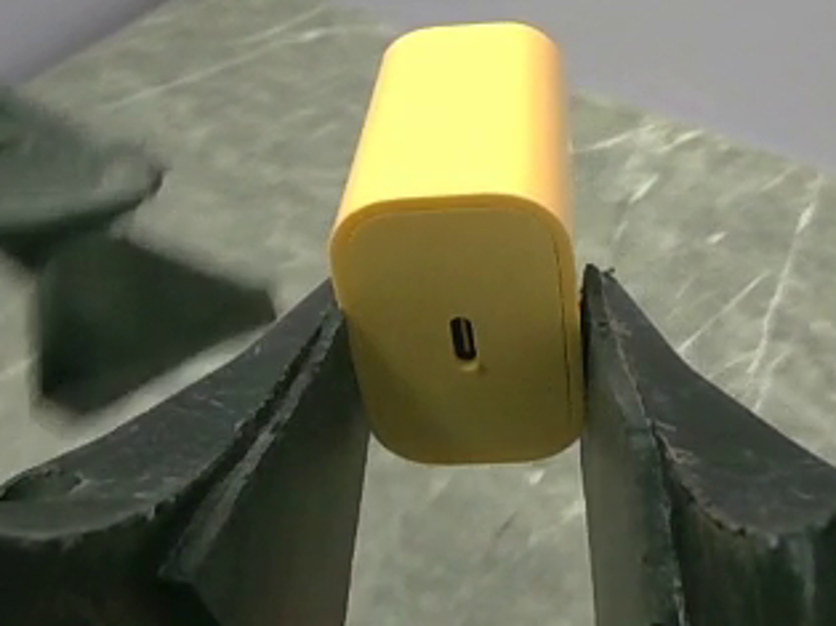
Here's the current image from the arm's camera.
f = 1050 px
<question>So how long's the yellow plug near [451, 238]? Answer in a sentence.</question>
<answer>From one end to the other, the yellow plug near [451, 238] is roughly 0.060 meters.</answer>
<question>Give me the width of the yellow plug near [451, 238], please. Answer in a sentence.</question>
<answer>Width-wise, the yellow plug near [451, 238] comes in at 0.027 meters.</answer>
